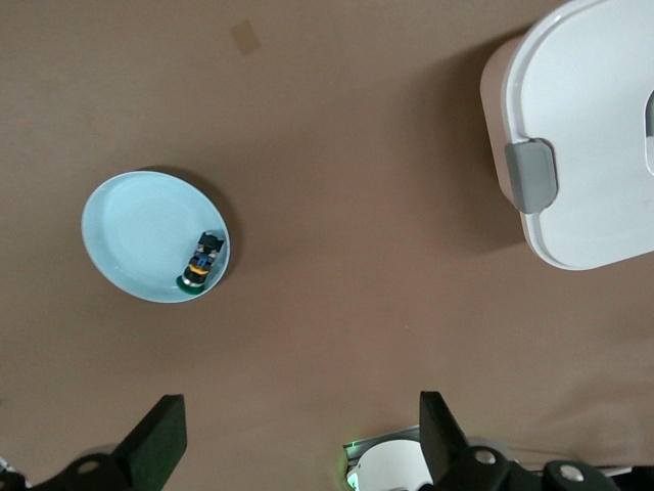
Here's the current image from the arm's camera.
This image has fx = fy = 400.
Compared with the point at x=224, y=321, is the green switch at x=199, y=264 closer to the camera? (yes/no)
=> yes
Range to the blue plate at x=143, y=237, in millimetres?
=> 521
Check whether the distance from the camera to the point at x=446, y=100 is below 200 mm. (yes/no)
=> no
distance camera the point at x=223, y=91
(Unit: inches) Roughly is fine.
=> 18
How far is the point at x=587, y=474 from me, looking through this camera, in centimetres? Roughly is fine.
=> 9
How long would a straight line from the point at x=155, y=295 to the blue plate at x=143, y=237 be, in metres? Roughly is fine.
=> 0.08
